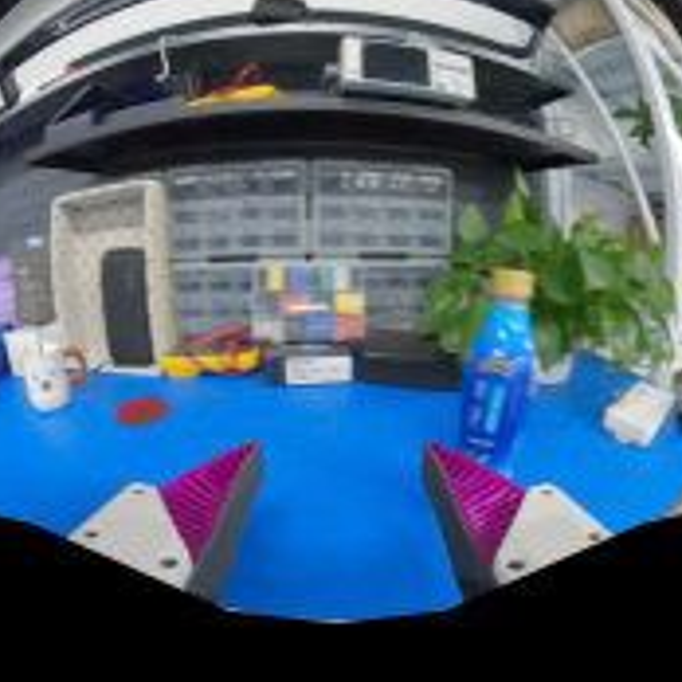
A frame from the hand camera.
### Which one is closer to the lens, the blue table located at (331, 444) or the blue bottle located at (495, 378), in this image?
the blue bottle

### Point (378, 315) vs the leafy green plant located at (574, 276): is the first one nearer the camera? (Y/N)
N

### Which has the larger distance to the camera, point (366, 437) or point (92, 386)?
point (92, 386)

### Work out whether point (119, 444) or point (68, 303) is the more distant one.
point (68, 303)

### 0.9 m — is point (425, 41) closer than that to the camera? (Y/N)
Y

